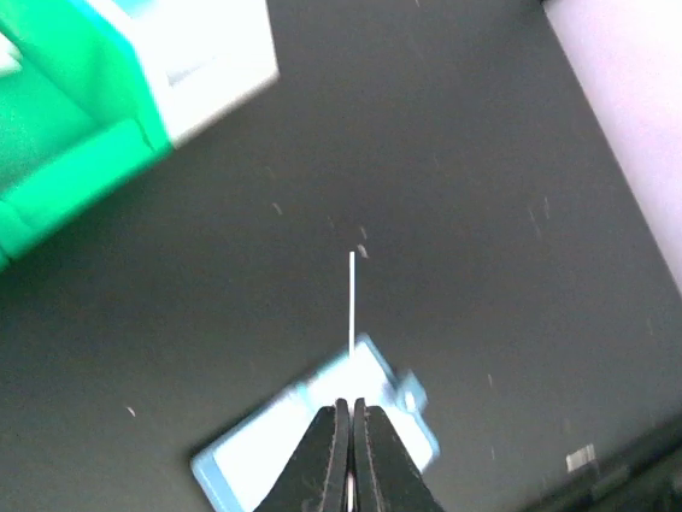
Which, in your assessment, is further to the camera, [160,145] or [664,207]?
[664,207]

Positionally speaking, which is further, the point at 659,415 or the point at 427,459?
the point at 659,415

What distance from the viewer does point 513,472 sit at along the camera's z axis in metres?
0.384

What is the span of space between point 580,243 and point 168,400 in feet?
1.598

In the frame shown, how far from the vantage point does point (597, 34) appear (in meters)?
0.769

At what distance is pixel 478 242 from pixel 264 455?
29.4cm

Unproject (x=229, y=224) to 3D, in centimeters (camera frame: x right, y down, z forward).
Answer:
(-8.1, -2.3, 34.7)

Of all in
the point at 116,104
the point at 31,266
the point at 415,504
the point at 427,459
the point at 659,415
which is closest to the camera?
the point at 415,504

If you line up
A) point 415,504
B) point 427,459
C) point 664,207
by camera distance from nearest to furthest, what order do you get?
point 415,504, point 427,459, point 664,207

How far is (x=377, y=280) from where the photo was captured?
393 mm

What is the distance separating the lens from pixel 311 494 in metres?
0.058

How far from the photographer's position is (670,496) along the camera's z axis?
441mm

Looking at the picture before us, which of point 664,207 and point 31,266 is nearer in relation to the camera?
point 31,266

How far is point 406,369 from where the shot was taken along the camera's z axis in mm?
372

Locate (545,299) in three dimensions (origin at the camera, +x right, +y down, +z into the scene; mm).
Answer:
(213, 45, 487)

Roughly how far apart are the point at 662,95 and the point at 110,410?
2.665ft

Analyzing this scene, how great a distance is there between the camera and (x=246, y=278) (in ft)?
1.106

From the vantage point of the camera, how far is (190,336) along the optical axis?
303 millimetres

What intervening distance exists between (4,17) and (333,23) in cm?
29.5

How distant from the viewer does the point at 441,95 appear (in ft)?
1.769

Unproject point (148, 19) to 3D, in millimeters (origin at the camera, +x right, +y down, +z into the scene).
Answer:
(-153, -187, 379)

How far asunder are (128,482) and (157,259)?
0.134m

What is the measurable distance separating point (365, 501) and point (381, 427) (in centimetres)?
1.9
